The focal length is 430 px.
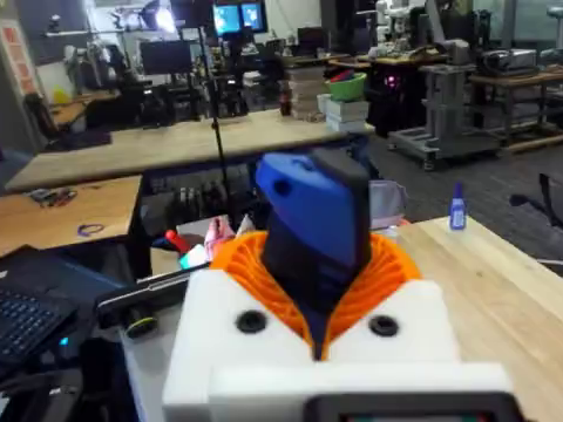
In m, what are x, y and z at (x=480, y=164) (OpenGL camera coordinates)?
(1.704, 0.398, -3.578)

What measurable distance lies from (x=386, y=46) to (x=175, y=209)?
9.439 ft

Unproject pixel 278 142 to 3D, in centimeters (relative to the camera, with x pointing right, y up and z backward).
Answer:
(-1.3, 34.1, -212.7)

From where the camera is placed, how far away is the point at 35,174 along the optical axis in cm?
209.4

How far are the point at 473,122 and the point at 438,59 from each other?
2.280ft

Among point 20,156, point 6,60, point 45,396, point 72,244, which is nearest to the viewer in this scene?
point 45,396

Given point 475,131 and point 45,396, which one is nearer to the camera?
point 45,396

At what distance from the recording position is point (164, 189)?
10.061ft

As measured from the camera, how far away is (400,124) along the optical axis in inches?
172.88

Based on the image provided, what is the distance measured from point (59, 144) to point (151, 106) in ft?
1.977

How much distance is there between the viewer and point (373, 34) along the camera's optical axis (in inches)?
190.60

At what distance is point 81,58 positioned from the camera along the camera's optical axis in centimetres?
453.6

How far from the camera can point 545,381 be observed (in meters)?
0.551

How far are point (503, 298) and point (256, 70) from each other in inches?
174.85

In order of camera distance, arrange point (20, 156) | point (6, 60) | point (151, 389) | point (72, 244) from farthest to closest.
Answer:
point (6, 60) → point (20, 156) → point (72, 244) → point (151, 389)

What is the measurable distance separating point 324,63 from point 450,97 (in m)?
1.631

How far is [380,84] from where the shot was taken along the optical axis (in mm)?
4335

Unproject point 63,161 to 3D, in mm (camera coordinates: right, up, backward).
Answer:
(-1105, 256, -2256)

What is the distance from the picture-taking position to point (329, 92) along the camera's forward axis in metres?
2.384

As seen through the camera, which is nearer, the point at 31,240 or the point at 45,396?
the point at 45,396

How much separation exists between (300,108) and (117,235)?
1426 millimetres

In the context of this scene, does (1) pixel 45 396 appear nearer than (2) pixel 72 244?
Yes

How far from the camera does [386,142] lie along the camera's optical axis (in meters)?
4.487
